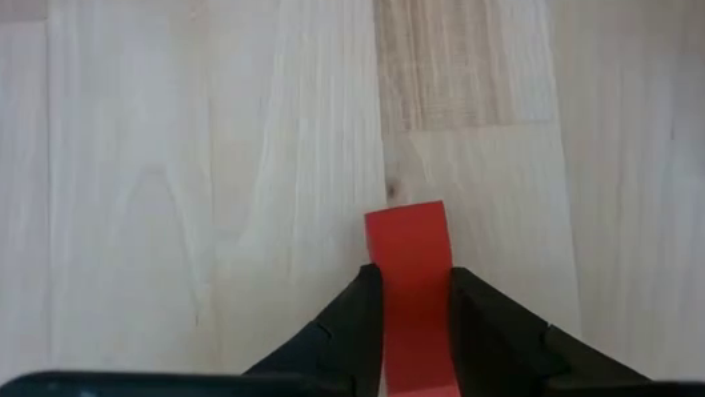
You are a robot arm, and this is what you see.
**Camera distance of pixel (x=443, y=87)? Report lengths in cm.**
about 11.6 cm

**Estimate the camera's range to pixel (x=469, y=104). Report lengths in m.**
about 0.115 m

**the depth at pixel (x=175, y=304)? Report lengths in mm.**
about 115 mm

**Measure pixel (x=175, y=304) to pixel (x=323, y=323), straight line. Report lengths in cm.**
about 6.0 cm

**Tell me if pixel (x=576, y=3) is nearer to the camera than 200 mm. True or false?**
true

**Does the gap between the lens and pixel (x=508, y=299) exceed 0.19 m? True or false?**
false

